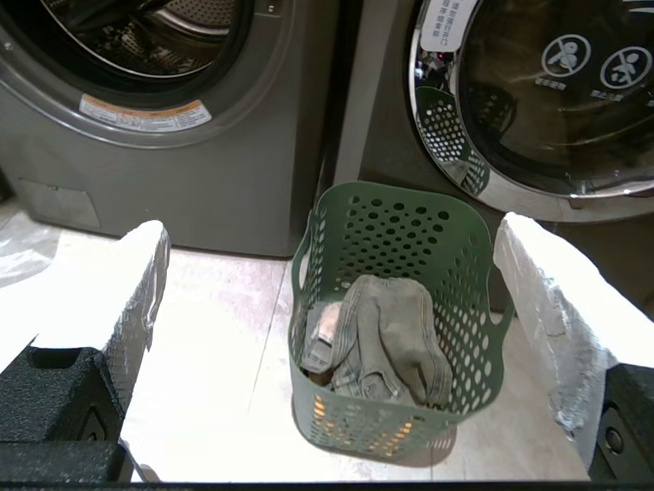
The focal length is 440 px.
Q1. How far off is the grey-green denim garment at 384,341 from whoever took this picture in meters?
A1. Roughly 0.768 m.

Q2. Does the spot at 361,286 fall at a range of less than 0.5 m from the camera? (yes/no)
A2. no

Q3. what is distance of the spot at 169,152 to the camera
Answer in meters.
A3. Estimated at 0.807 m.

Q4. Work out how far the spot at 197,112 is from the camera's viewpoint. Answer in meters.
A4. Looks like 0.776 m.

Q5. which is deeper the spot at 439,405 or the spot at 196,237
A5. the spot at 196,237

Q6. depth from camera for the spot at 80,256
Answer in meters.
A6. Looks like 0.980 m.

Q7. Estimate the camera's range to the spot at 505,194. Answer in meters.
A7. About 0.754 m from the camera.

